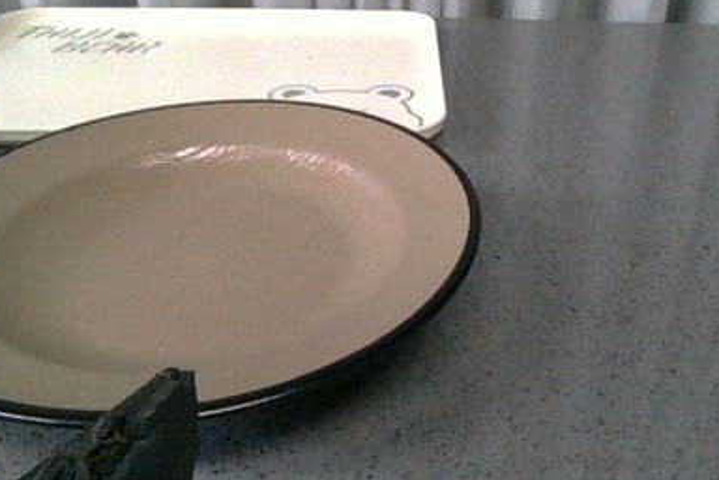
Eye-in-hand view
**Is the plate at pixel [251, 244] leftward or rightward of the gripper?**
left

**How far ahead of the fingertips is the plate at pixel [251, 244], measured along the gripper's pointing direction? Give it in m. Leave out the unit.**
0.205

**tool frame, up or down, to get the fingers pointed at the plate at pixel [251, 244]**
down

